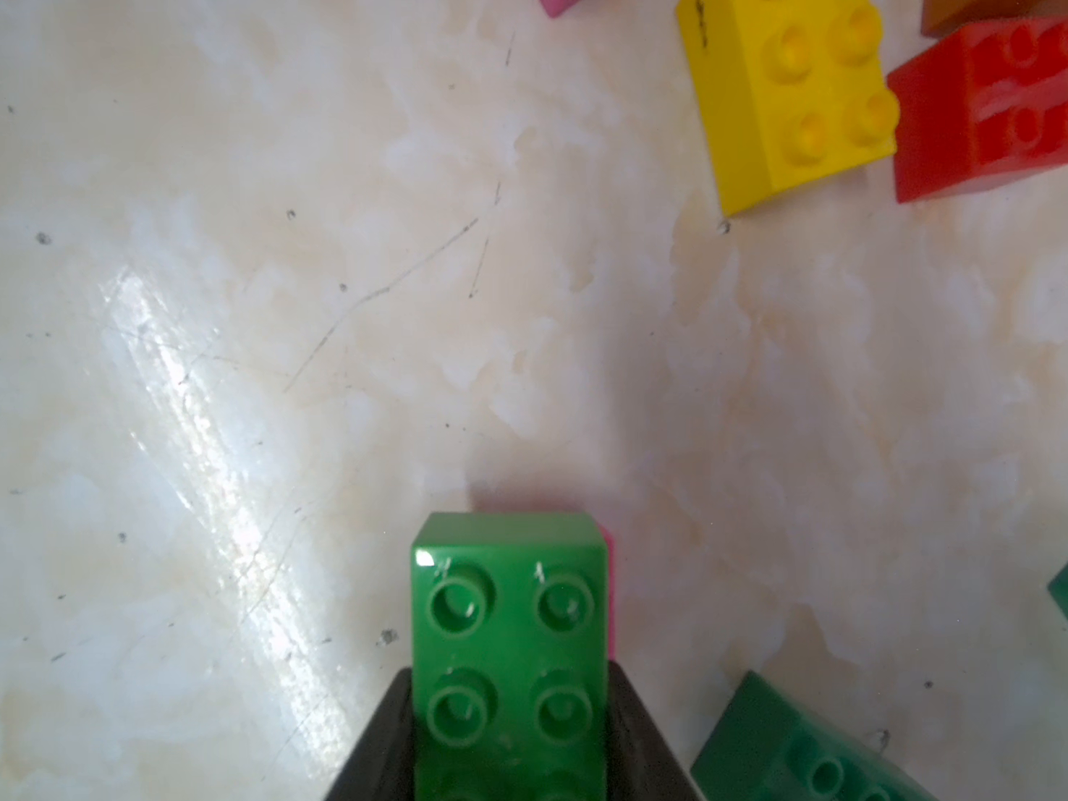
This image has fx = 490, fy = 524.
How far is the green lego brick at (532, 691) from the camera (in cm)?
8.1
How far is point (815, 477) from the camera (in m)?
0.13
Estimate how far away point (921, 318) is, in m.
0.14
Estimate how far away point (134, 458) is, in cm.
10.2
